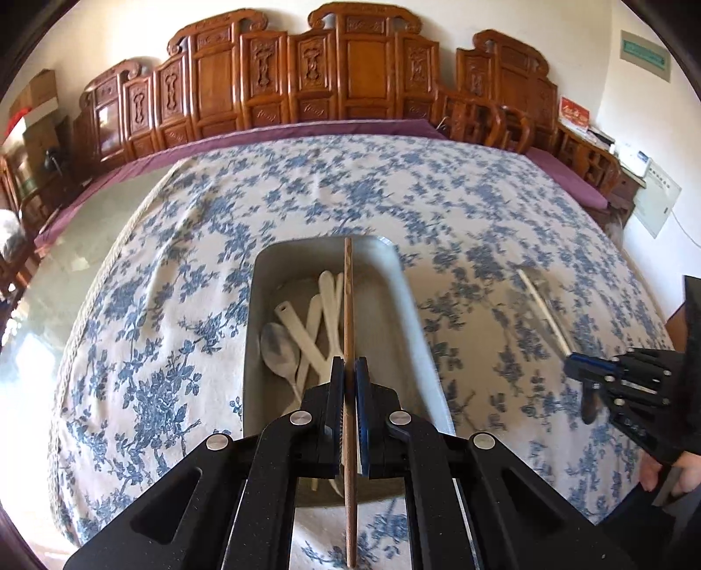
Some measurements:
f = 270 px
In this picture, how far from the camera is the grey bin at column 403, row 281?
(A) 10.4 cm (B) 20.9 cm
=> B
what is distance of the blue floral cloth at column 395, row 189 to the camera
(A) 40.3 cm (B) 67.9 cm
=> A
Can you tell if the white chopstick at column 544, row 307 is closer to the camera than the brown wooden chopstick at column 348, row 307?
(A) No (B) Yes
=> A
camera to pixel column 147, row 136 longer than camera to pixel column 413, row 251?
(A) Yes (B) No
=> A
In this photo, does pixel column 197, row 435 lie less than 40 cm from the point the shot was taken from?
(A) No (B) Yes
=> B
